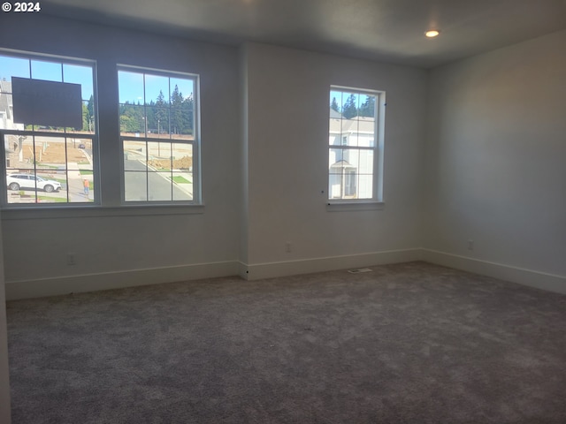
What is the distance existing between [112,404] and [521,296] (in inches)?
157

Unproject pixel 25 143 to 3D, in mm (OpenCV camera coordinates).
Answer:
(-2609, -694, 3697)

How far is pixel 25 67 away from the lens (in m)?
3.64

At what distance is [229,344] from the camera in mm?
2758

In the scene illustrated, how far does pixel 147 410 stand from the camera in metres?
1.96

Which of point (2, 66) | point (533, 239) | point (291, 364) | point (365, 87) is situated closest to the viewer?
point (291, 364)

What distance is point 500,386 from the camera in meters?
2.21

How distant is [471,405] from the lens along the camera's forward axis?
2.02 m

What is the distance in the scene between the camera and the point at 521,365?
2455 millimetres

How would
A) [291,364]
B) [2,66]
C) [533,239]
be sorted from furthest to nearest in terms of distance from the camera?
[533,239]
[2,66]
[291,364]

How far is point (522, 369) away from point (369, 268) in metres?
2.75

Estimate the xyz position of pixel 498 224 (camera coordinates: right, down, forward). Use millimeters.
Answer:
(2738, 163, 4645)

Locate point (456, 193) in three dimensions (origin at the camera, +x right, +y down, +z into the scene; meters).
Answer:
(2.47, -0.26, 5.18)

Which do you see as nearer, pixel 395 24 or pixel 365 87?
pixel 395 24

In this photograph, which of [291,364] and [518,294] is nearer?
[291,364]

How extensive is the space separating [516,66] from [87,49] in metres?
4.87

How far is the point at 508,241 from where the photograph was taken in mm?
4543

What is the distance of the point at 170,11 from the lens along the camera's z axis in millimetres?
3500

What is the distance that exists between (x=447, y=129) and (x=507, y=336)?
10.8 feet

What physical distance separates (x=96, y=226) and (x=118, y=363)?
78.3 inches

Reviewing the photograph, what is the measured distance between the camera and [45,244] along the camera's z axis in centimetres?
379

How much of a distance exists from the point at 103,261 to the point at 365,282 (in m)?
3.04
